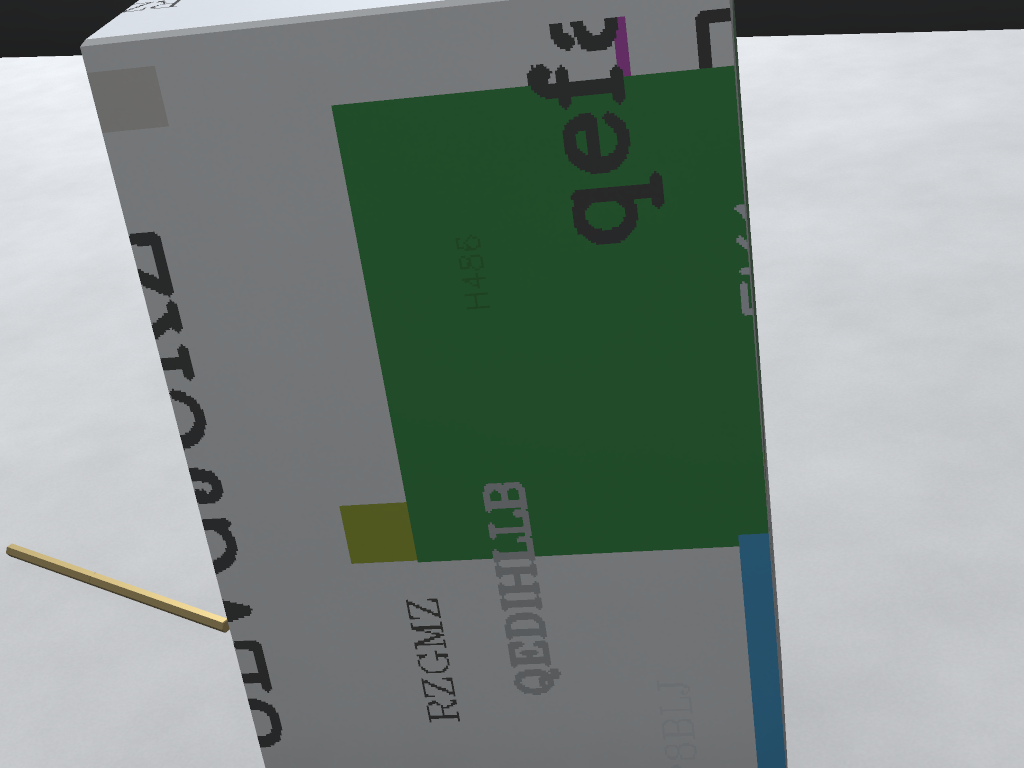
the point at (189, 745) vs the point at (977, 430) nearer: the point at (189, 745)
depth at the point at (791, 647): 0.35 m
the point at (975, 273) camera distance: 0.51 m
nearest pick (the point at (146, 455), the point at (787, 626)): the point at (787, 626)
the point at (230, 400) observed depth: 0.26 m
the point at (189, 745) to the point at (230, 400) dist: 0.12 m
